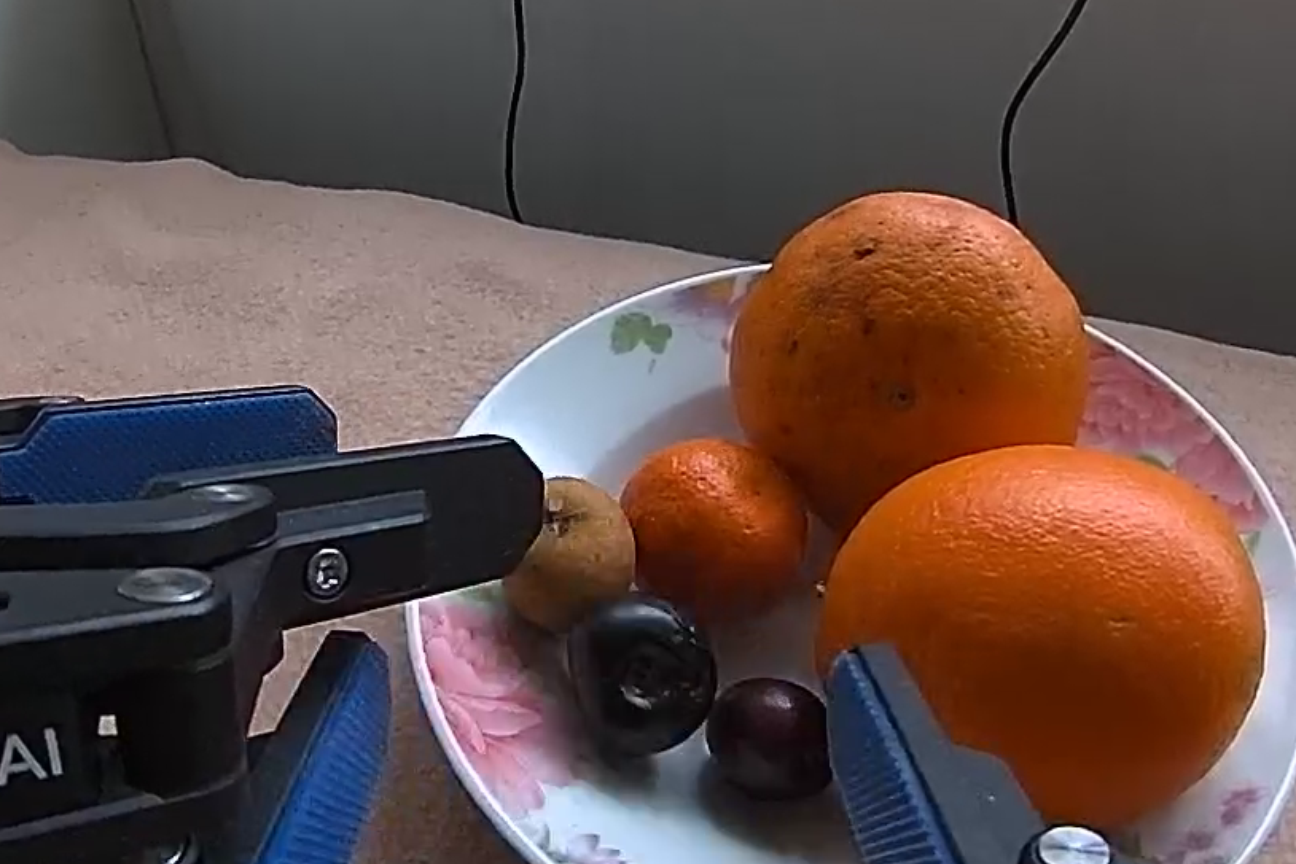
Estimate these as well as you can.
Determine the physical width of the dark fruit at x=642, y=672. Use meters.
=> 0.023 meters
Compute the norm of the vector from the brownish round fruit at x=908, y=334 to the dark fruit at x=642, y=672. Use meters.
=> 0.077 meters
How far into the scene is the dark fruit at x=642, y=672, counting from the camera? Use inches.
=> 6.2 inches
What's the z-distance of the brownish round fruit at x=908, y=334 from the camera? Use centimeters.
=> 17.3 centimeters
